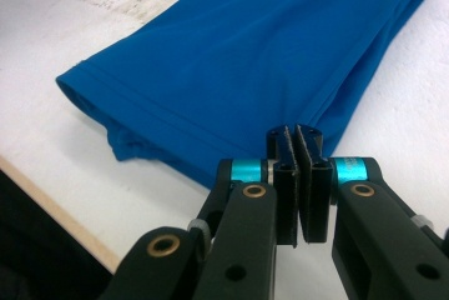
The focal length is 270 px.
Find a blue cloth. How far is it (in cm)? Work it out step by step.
Location: (233, 68)
Edges: (65, 93), (361, 93)
Size in the image = 361 - 65 = 296 px
True size ≈ 17.9 cm
Depth = focal length * true size / size in the image = 270 * 17.9 / 296 = 16.3 cm
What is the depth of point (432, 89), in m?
0.15
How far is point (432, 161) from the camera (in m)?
0.13
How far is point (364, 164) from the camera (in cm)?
8.5
